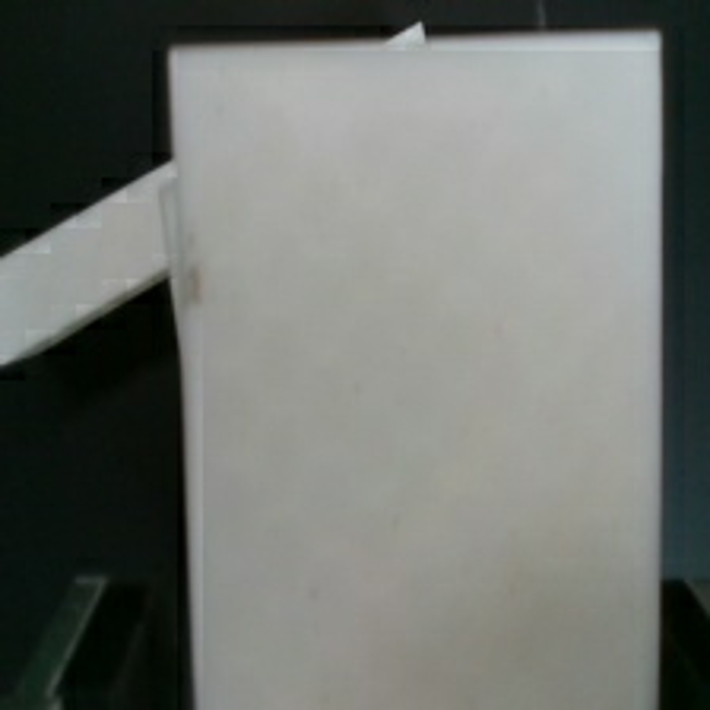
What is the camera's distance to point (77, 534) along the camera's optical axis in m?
0.216

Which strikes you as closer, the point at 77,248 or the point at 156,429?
the point at 77,248

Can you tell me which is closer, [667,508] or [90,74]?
[90,74]

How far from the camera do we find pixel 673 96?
238 millimetres

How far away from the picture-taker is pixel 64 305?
18.4 cm

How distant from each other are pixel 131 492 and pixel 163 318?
0.147 ft

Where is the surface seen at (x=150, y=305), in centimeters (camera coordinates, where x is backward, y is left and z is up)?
(-21.5, 9.0, 1.0)

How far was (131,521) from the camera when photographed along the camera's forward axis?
0.219m

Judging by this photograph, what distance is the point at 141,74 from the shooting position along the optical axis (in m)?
0.210

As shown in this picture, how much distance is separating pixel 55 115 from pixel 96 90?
0.018 metres

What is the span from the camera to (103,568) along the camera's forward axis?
21.8cm

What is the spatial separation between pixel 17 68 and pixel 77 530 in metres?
0.111

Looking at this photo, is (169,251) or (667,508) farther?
(667,508)

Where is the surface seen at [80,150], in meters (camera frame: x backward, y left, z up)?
(-0.209, 0.116, 0.046)

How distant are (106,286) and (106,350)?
0.035m

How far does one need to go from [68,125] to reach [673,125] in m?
0.272

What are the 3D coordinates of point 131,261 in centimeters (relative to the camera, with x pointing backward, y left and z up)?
(-18.6, 8.5, 1.8)

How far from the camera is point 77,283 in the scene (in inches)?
7.24

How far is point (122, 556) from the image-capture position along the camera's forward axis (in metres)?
0.219

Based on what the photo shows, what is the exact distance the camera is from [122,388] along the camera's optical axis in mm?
215

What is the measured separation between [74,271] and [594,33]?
0.228 meters
